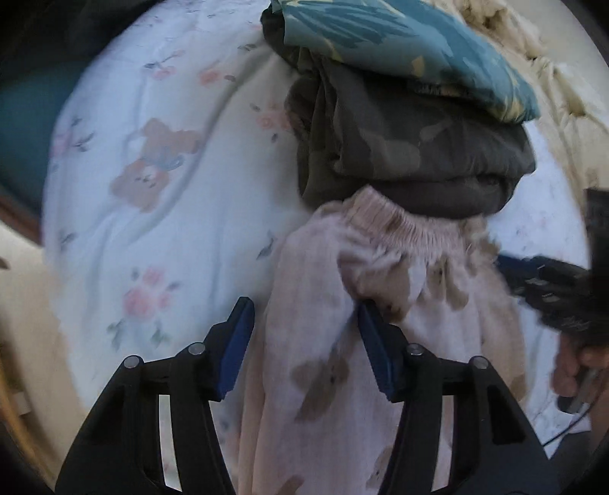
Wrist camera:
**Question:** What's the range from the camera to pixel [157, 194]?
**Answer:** 10.2 cm from the camera.

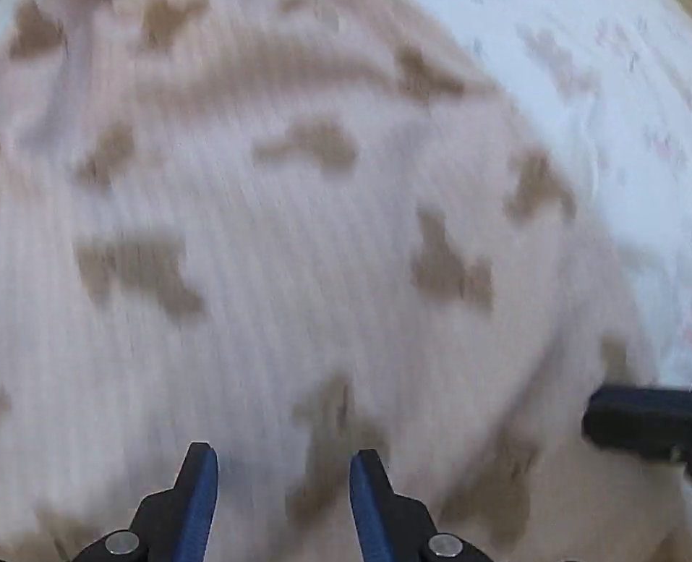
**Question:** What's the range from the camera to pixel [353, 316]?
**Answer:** 15.5 cm from the camera.

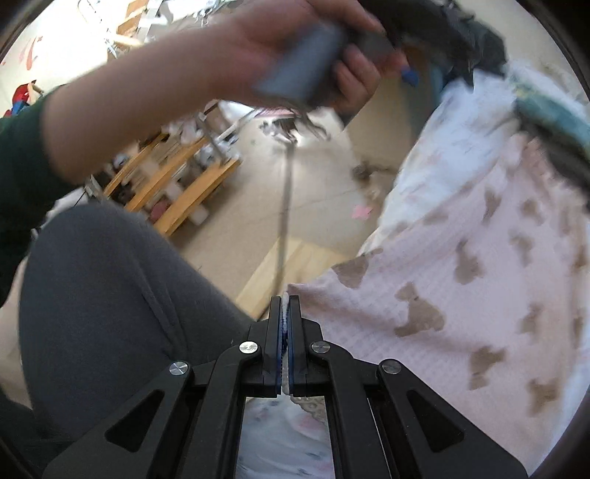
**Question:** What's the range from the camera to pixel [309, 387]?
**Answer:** 6.6 cm from the camera.

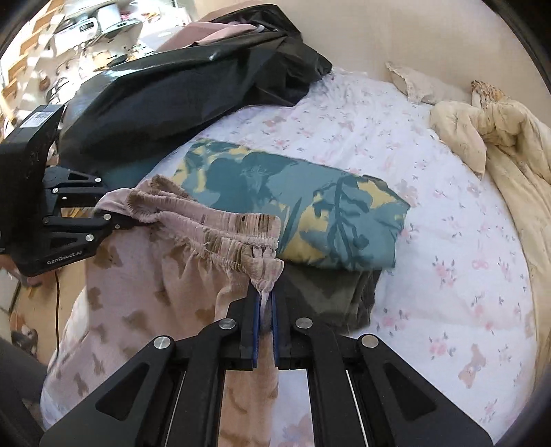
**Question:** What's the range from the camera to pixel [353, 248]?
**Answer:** 19.3 cm from the camera.

